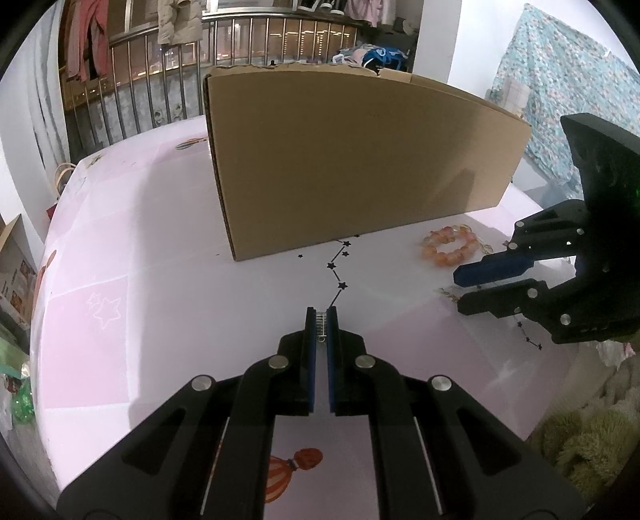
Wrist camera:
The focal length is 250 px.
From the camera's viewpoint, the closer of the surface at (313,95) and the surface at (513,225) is the surface at (313,95).
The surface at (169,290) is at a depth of 5 inches.
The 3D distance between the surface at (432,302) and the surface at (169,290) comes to 7 inches.
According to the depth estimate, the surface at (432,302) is 6 inches from the camera.
